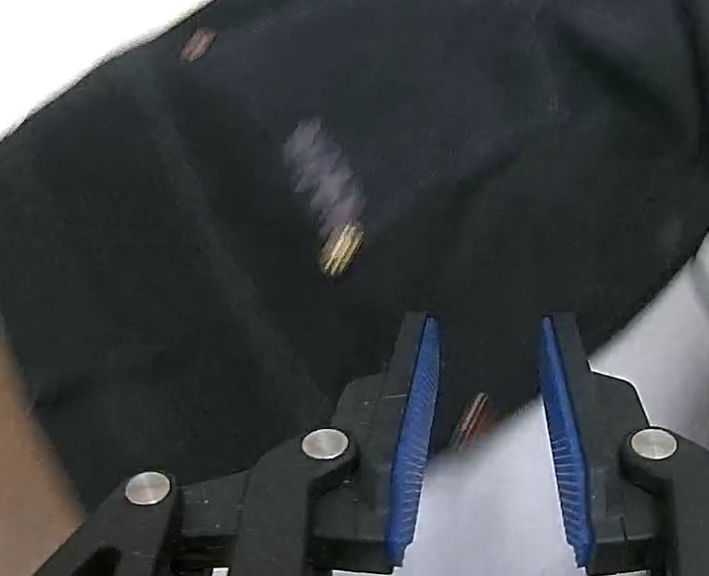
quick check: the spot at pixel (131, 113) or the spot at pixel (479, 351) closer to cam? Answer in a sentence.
Between the spot at pixel (131, 113) and the spot at pixel (479, 351), the one that comes first in depth is the spot at pixel (479, 351).

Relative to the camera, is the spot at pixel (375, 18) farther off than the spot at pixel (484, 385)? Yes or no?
yes

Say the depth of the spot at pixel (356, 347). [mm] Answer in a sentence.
The estimated depth of the spot at pixel (356, 347) from the camera is 205 mm.

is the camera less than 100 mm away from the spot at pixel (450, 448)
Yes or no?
no

